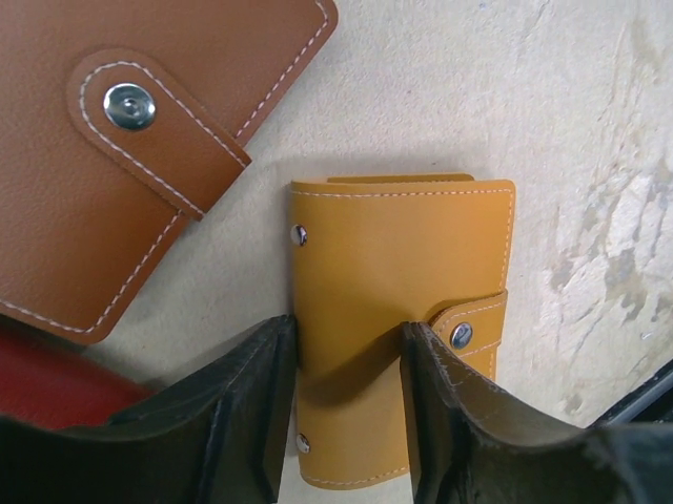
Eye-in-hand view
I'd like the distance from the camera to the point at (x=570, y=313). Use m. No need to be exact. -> About 0.22m from the camera.
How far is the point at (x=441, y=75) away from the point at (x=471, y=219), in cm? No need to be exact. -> Roughly 5cm.
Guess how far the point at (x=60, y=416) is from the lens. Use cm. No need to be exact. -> 11cm.
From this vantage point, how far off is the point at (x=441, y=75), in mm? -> It's roughly 155mm from the lens.
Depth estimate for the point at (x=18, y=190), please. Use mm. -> Somewhere near 98mm.
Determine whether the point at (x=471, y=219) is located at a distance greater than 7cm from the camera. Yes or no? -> yes
